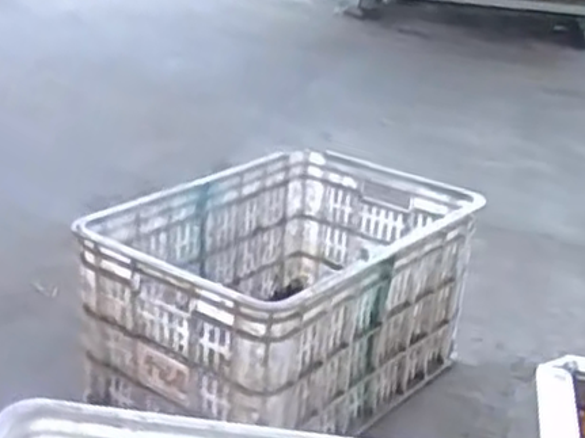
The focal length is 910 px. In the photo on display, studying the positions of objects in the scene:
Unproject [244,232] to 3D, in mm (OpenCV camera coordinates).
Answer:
(-80, 23, 1536)

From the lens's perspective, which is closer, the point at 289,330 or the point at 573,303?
the point at 289,330

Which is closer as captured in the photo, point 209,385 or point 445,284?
point 209,385

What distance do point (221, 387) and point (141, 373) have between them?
0.159 meters

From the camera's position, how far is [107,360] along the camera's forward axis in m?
1.276

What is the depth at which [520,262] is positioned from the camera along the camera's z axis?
1.901 m

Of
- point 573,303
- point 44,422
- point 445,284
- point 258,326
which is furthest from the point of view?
point 573,303

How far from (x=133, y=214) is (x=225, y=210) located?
0.209 meters

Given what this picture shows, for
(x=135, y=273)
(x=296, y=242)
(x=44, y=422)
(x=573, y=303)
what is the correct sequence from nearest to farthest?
(x=44, y=422)
(x=135, y=273)
(x=296, y=242)
(x=573, y=303)

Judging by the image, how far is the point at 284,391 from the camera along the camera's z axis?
1105 millimetres

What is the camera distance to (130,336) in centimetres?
122.7

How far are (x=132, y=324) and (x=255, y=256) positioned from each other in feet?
1.323

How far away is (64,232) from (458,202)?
96.1cm

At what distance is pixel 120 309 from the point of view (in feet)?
4.006

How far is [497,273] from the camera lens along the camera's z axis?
184.2 cm

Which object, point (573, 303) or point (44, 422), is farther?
point (573, 303)

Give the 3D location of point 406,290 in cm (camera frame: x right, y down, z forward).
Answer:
(16.6, 10.5, 133.5)

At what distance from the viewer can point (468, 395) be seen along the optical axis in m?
1.462

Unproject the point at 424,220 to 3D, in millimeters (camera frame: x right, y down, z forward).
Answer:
(209, 3, 1457)

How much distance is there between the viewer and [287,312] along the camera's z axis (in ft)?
3.459

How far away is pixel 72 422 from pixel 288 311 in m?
0.316

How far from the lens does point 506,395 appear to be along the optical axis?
4.764 feet

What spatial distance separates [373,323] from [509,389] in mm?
323
